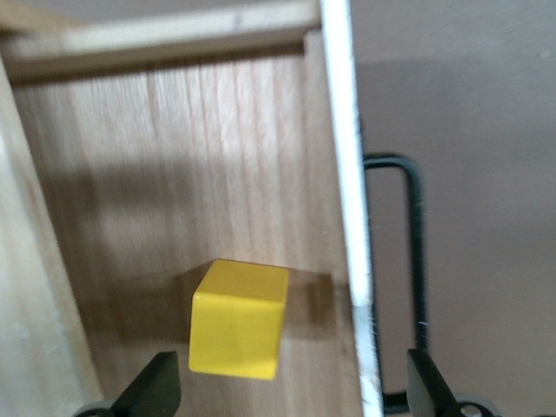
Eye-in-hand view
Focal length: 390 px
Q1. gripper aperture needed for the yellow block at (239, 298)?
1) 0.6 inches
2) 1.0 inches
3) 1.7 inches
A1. 3

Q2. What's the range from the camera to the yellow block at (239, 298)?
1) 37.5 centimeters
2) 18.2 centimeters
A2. 2

